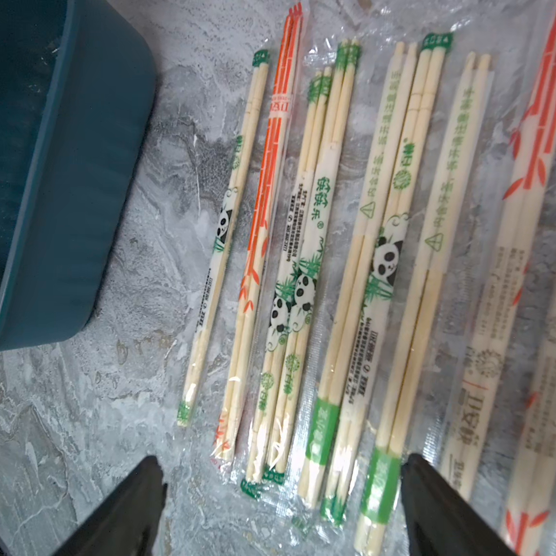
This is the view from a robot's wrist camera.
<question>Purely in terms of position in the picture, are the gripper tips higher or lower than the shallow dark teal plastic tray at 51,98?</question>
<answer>lower</answer>
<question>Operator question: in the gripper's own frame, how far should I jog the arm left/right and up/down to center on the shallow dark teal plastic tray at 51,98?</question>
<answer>12 centimeters to the left / 9 centimeters up</answer>
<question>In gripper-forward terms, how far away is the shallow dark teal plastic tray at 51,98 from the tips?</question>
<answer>13 centimeters</answer>
